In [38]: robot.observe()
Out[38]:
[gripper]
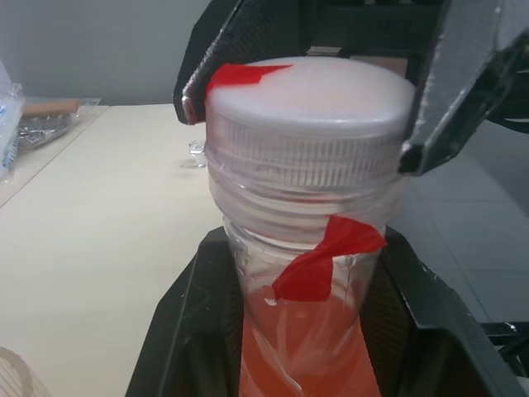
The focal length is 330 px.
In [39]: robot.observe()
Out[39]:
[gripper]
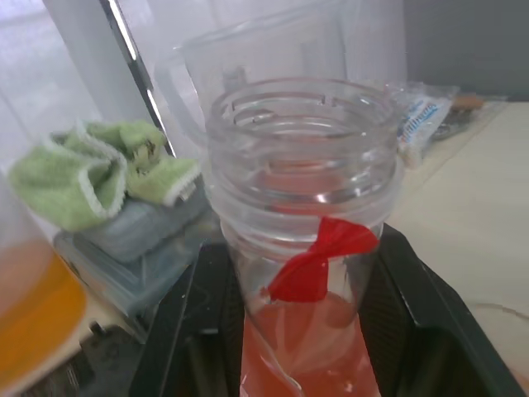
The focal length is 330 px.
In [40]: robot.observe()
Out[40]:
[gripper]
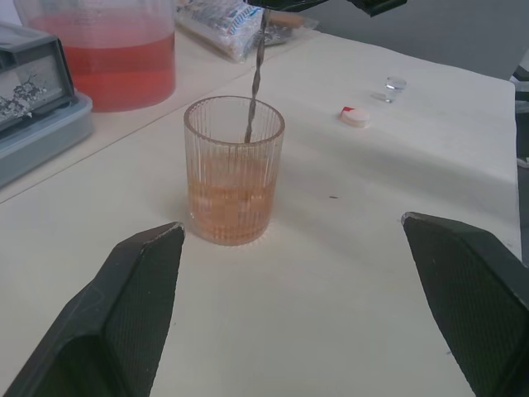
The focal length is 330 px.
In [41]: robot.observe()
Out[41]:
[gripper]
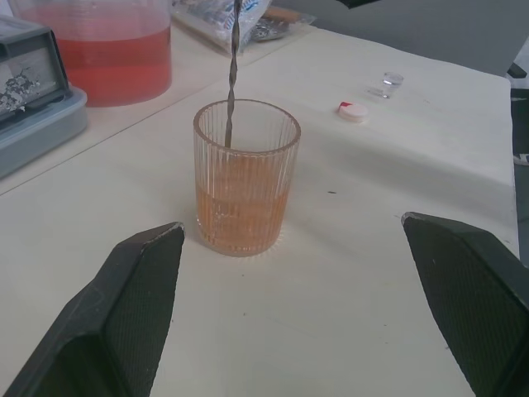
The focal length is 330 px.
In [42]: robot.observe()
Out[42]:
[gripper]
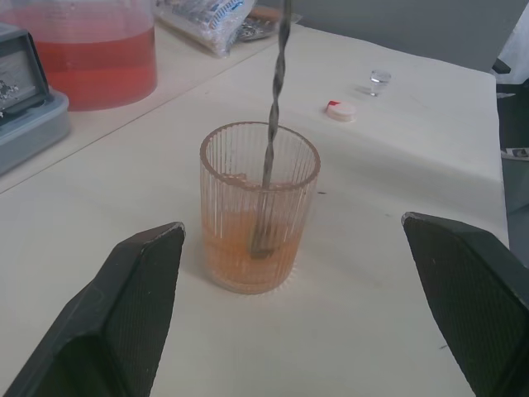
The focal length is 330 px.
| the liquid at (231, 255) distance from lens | 0.20 m |
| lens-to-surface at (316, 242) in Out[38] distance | 0.06 m |
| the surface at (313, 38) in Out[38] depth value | 0.10 m |
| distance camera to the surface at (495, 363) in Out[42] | 0.06 m |
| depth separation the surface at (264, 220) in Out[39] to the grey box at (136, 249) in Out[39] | 0.24 m |
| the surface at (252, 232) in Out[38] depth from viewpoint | 0.06 m |
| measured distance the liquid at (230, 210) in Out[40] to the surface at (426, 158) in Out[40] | 0.26 m |
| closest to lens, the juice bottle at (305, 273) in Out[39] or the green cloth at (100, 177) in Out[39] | the juice bottle |
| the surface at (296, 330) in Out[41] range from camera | 0.20 m |
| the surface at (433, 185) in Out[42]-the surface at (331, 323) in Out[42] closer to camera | the surface at (331, 323) in Out[42] |
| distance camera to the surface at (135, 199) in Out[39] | 0.32 m |
